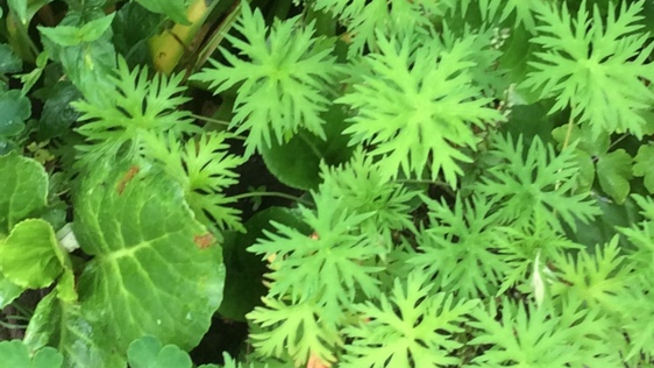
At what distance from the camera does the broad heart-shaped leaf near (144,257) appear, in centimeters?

Depth: 54.1 centimeters.

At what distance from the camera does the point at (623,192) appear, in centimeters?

Depth: 55.2 centimeters.

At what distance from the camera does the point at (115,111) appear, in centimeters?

Depth: 51.6 centimeters.

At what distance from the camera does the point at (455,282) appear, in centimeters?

Depth: 49.8 centimeters.

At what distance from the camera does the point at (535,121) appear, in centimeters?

Depth: 53.9 centimeters.

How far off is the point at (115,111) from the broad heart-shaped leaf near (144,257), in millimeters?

Roughly 66 millimeters.

